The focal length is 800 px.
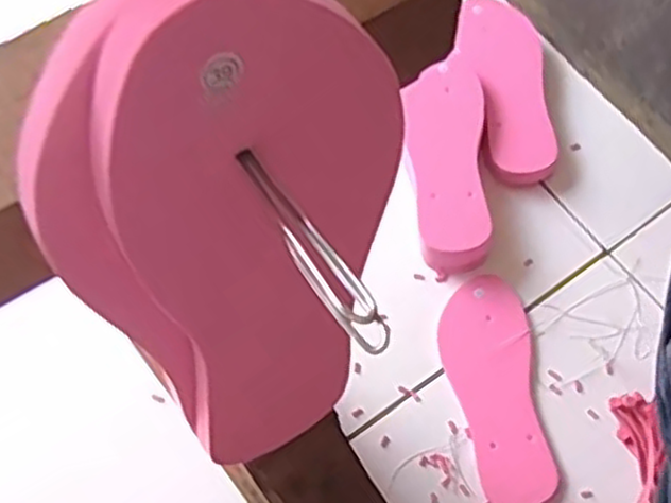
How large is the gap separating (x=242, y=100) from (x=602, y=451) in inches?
24.66

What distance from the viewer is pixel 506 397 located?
0.766m

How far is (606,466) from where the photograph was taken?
72.3 centimetres

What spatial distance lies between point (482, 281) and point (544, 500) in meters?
0.240

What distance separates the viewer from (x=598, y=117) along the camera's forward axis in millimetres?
919

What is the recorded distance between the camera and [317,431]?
518 mm

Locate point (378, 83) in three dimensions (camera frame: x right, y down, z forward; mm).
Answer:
(14, -49, 249)

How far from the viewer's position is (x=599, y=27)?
0.893 m

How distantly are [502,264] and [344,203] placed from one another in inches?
23.38

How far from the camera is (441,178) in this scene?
2.758ft

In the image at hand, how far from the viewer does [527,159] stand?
873 millimetres

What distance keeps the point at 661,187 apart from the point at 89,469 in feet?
2.304

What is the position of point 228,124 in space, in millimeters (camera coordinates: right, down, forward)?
(-27, -33, 226)

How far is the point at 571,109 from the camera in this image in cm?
92.0

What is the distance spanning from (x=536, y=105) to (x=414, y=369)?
33.1 centimetres

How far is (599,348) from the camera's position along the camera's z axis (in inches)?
30.91

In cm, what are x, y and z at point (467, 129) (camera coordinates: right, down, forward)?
(14.4, -12.8, 86.7)

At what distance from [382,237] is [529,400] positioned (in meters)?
0.235
